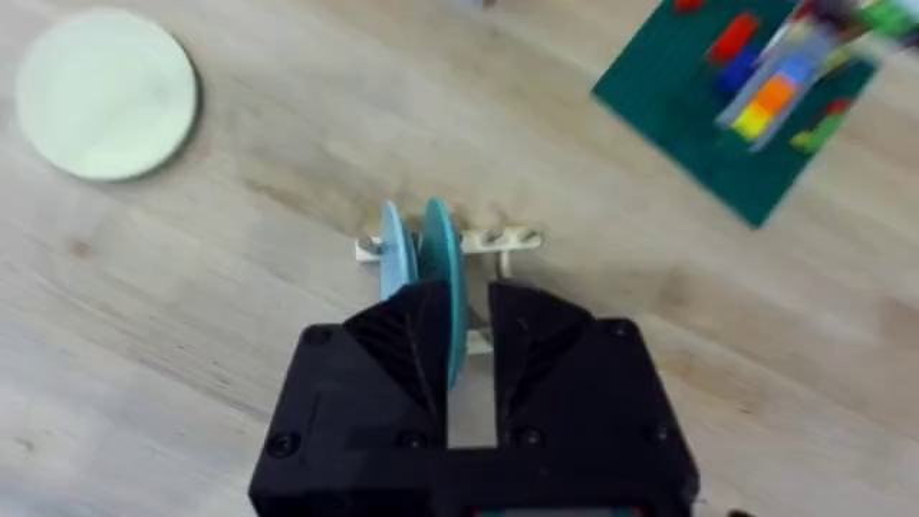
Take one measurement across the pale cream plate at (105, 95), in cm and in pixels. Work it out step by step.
Actual size ~ 12.2 cm
Edge pixels: (15, 95), (203, 95)
Apparent size = 203 - 15 = 188 px
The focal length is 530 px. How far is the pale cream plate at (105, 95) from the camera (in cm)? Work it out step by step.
Distance = focal length * actual size / apparent size = 530 * 12.2 / 188 = 34.4 cm
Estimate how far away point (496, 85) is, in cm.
37.9
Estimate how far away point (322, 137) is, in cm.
36.9
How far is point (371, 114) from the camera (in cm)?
37.2
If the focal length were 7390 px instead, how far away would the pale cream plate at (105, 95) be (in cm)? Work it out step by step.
Distance = focal length * actual size / apparent size = 7390 * 12.2 / 188 = 479.6 cm
